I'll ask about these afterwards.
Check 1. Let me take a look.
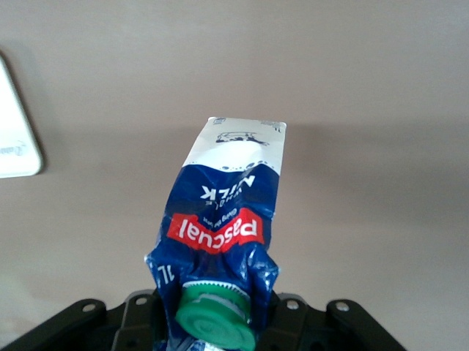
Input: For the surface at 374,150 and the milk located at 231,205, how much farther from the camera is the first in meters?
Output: 0.261 metres
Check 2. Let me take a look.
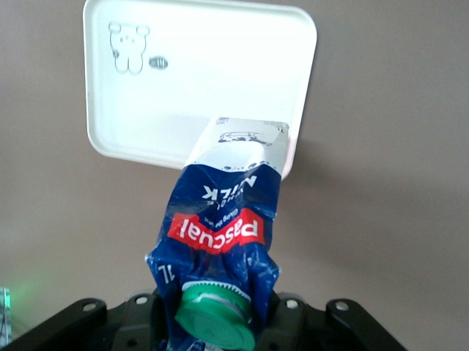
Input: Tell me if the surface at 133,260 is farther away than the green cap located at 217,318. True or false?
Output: true
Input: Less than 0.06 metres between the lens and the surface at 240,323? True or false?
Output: false
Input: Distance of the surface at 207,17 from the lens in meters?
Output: 0.361 metres
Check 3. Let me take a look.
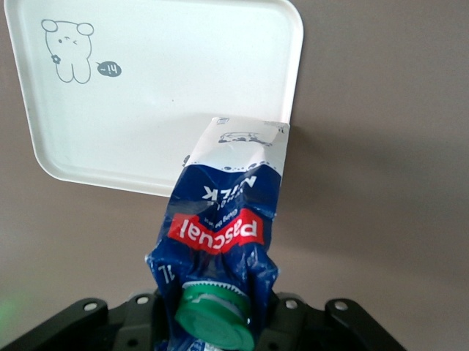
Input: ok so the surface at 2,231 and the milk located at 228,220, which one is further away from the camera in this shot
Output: the surface at 2,231
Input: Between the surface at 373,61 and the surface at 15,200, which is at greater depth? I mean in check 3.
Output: the surface at 15,200
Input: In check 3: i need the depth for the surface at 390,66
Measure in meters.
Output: 0.269 metres
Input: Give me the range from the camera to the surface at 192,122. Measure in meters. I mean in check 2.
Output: 0.405 metres
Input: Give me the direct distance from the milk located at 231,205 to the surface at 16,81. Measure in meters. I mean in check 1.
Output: 0.508 metres
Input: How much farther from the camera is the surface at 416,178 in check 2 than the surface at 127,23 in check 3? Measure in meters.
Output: 0.078 metres
